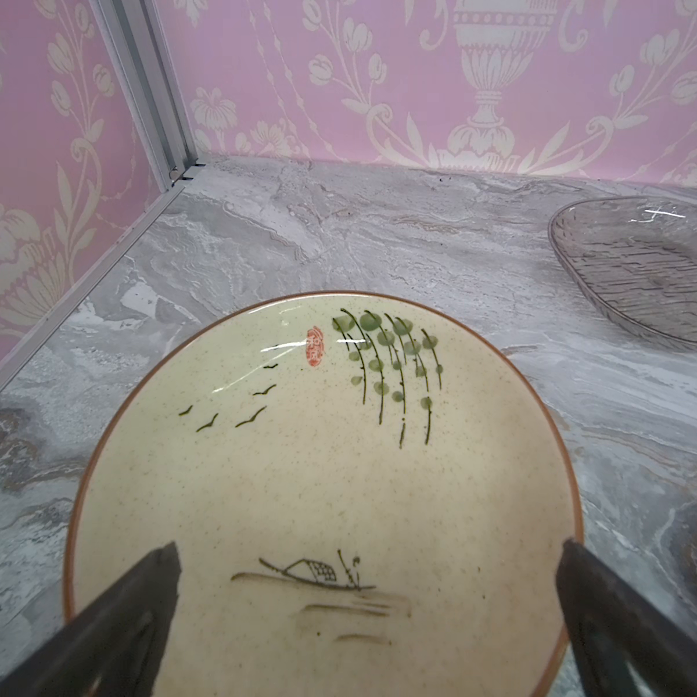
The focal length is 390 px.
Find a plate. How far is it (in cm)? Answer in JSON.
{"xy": [338, 448], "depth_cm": 17.9}
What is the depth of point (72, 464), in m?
0.178
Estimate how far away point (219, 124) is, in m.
0.416
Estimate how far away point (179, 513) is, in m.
0.149
